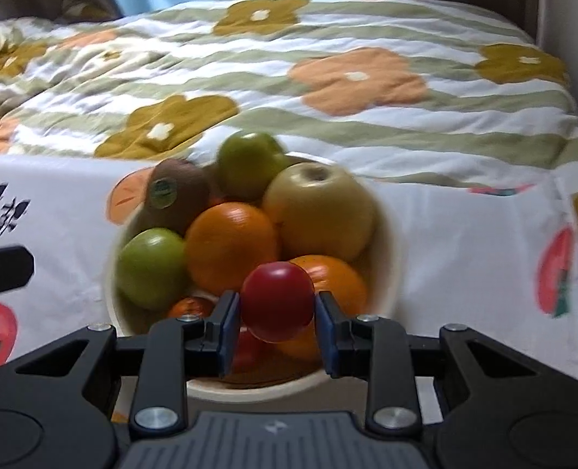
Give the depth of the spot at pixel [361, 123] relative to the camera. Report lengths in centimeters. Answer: 69.9 centimeters.
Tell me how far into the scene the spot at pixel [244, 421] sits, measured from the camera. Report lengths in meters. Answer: Roughly 0.060 meters from the viewpoint.
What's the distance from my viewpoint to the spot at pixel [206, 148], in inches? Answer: About 26.2 inches from the camera.
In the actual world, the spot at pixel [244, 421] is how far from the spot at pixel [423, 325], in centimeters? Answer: I'd say 21.4 centimeters.
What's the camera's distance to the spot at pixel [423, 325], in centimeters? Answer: That's 25.0 centimeters.
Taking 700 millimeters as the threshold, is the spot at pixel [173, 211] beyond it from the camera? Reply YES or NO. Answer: NO
